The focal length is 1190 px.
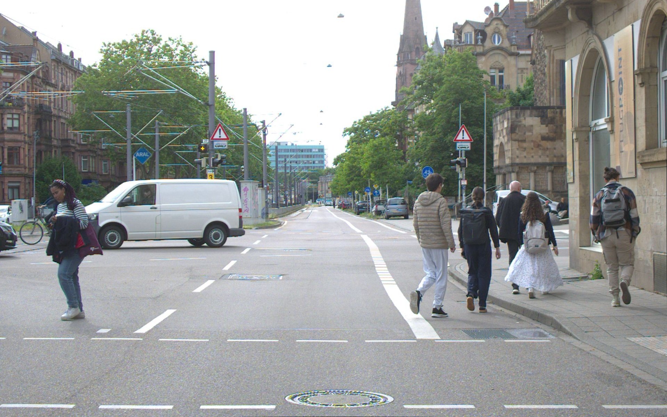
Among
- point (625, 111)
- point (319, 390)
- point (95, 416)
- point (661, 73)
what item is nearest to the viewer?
point (95, 416)

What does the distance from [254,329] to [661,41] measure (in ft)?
23.8

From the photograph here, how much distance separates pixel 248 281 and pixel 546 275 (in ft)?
21.3

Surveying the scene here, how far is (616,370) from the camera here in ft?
33.4

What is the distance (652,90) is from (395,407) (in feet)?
32.5

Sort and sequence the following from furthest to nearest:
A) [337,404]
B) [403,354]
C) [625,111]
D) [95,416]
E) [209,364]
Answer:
[625,111] > [403,354] > [209,364] > [337,404] > [95,416]

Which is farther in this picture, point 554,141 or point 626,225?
point 554,141

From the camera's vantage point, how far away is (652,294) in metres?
16.5

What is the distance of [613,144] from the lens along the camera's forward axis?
20945 mm

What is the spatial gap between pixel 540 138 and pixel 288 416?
65.4 metres

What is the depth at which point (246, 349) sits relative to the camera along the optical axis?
1163 cm

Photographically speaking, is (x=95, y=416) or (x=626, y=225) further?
(x=626, y=225)

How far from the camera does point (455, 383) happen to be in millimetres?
9392

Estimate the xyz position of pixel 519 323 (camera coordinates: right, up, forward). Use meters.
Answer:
(2.28, -1.43, 14.43)

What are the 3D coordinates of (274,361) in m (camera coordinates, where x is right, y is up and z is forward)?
(-0.52, -1.42, 10.85)

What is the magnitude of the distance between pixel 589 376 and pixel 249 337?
402 centimetres

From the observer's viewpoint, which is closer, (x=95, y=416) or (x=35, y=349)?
(x=95, y=416)

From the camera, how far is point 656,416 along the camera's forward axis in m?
7.99

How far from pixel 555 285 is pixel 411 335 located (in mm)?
4915

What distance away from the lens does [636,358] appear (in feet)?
35.9

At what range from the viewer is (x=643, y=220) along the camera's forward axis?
47.5ft

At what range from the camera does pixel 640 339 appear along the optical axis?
1221 centimetres

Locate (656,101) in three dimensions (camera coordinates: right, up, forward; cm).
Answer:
(454, 142, 1665)
